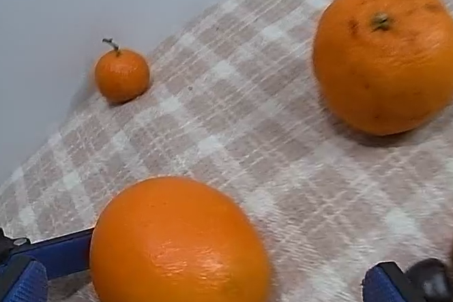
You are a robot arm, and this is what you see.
- Suppose scene points in front of the lens get negative z values. Which object's z is the maximum of the two, the small orange at pixel 121,73 or the large orange at pixel 178,258?
- The large orange
- Were the two exactly the same model, which would appear bigger in this gripper's view, the small orange at pixel 121,73 or the large orange at pixel 178,258?
- The large orange
